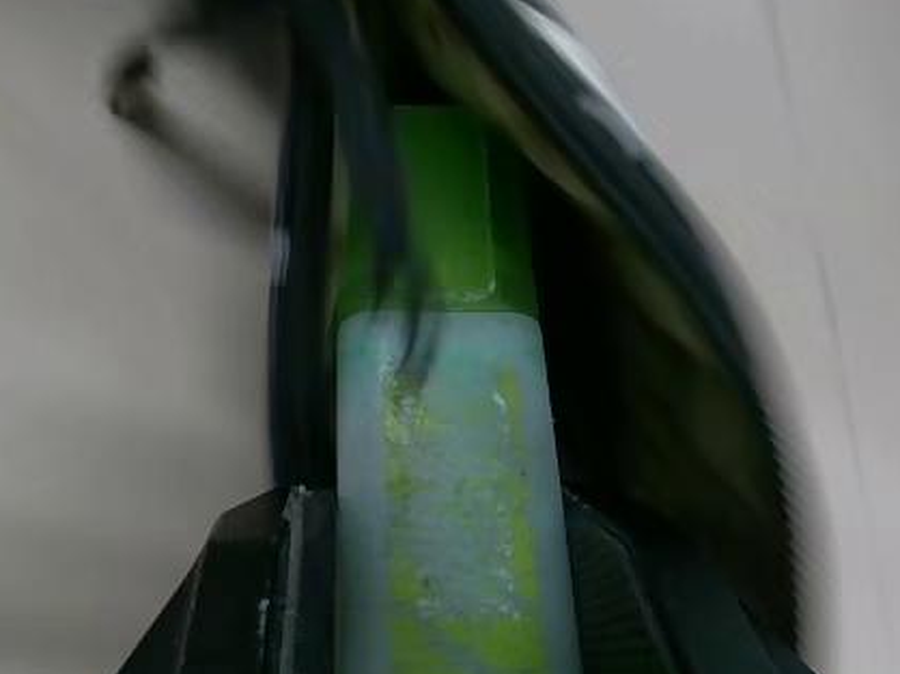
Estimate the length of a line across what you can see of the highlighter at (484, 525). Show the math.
Physical size ≈ 2.2 cm
Edges: (339, 533), (563, 521)
Apparent size = √((563 − 339)² + (533 − 521)²) = 224 px
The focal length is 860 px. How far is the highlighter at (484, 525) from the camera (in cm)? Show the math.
Distance from the camera = focal length × physical size ÷ apparent size = 860 × 2.2 ÷ 224 = 8.4 cm
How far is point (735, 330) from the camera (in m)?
0.08
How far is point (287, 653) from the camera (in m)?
0.07
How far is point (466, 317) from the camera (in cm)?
9.0
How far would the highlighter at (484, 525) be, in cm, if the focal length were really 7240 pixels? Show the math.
Distance from the camera = focal length × physical size ÷ apparent size = 7240 × 2.2 ÷ 224 = 71.1 cm
